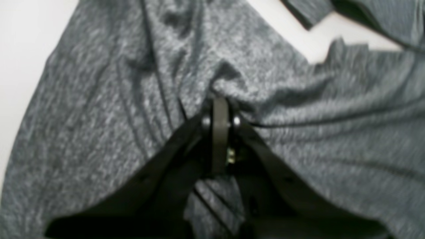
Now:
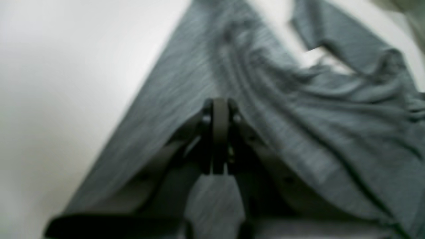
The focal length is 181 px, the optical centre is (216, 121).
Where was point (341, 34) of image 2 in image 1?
out of view
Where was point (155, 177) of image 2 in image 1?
on the gripper
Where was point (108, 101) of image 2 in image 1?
out of view
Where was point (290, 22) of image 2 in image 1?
out of view
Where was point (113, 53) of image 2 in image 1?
out of view
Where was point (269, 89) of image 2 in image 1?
hidden
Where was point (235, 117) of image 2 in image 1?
on the gripper
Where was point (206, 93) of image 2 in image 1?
[112, 189]
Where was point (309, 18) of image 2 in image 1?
out of view
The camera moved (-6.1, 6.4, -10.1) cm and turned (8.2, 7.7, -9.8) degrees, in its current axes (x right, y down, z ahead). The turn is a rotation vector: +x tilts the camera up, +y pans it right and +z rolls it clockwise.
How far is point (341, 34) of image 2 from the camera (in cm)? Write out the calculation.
Match in image 1: out of view, so can't triangulate
Depth ≈ 31.8 cm
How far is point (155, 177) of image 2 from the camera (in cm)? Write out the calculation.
Match in image 1: it moves with the camera, so can't triangulate
Depth ≈ 6.2 cm
